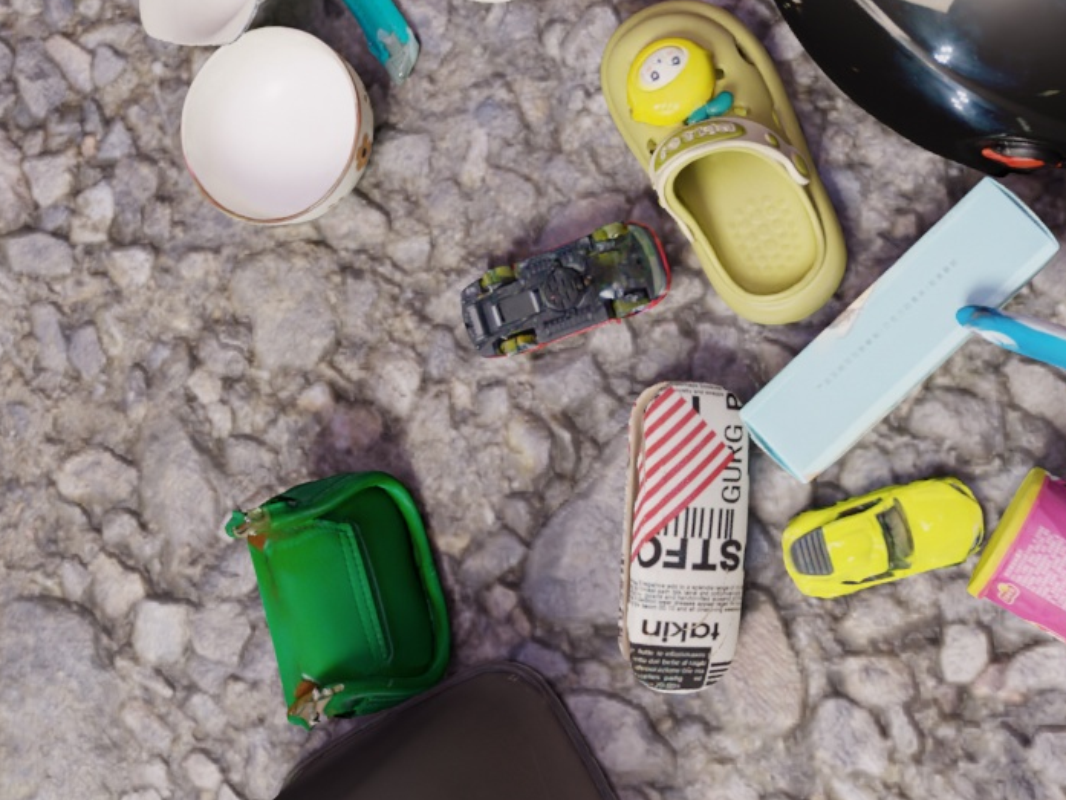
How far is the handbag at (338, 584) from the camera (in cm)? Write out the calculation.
Endpoints: (310, 482), (385, 709)
Real size ~ 13.1 cm
Size in the image = sqrt((385 - 310)**2 + (709 - 482)**2) = 239 px
Focal length ~ 1400 px
Distance = focal length * real size / size in the image = 1400 * 13.1 / 239 = 76.7 cm
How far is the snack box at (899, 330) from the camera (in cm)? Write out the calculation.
Endpoints: (770, 456), (1031, 209)
Real size ~ 18.2 cm
Size in the image = sqrt((1031 - 770)**2 + (456 - 209)**2) = 359 px
Distance = focal length * real size / size in the image = 1400 * 18.2 / 359 = 71.0 cm
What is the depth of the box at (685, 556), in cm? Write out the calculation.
Endpoints: (692, 382), (679, 692)
Real size ~ 16.7 cm
Size in the image = sqrt((692 - 679)**2 + (692 - 382)**2) = 310 px
Distance = focal length * real size / size in the image = 1400 * 16.7 / 310 = 75.4 cm
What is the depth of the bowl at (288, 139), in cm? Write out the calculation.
Endpoints: (274, 26), (274, 227)
Real size ~ 11.7 cm
Size in the image = 227 - 26 = 201 px
Distance = focal length * real size / size in the image = 1400 * 11.7 / 201 = 81.5 cm
